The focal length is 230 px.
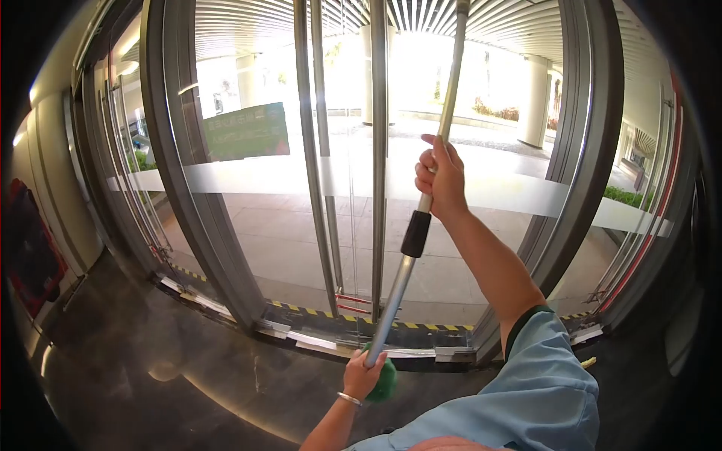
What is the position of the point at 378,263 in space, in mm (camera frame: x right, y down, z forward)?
(77, 128, 845)

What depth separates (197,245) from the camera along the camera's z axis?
3.395 feet

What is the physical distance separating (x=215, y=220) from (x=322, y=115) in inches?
34.45

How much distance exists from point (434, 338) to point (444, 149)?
1.589 metres

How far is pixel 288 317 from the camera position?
1.715 meters

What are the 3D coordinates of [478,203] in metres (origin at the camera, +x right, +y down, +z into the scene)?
(0.412, -0.088, 0.709)

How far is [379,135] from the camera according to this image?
58.3cm

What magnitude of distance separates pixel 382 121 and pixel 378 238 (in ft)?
1.271

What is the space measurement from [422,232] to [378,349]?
25.3 centimetres

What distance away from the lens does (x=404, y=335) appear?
5.083 feet

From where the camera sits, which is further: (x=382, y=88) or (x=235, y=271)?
(x=235, y=271)

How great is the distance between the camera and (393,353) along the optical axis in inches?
55.95

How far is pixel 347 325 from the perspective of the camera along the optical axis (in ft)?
5.473

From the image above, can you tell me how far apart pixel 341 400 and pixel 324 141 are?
29.64 inches

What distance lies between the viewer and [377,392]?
1.506ft

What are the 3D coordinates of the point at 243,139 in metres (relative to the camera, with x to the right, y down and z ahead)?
(-0.410, -0.322, 0.715)

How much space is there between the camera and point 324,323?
1660 mm

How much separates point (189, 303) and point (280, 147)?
211.1 centimetres

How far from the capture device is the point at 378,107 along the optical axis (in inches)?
21.33
